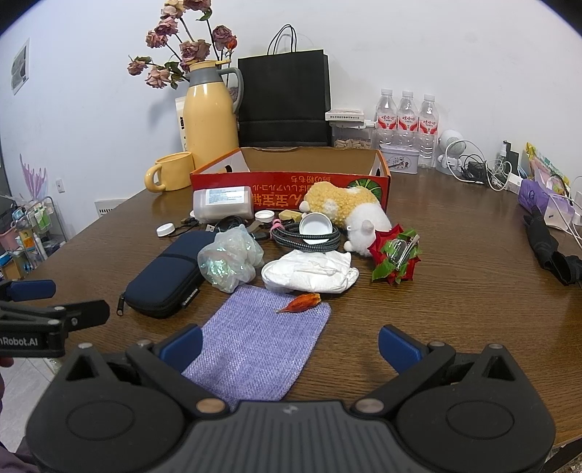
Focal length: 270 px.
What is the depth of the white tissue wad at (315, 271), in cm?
27.3
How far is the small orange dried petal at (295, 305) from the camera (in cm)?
25.1
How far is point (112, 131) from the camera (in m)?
0.909
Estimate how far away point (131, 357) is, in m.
0.074
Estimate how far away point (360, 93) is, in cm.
66.7
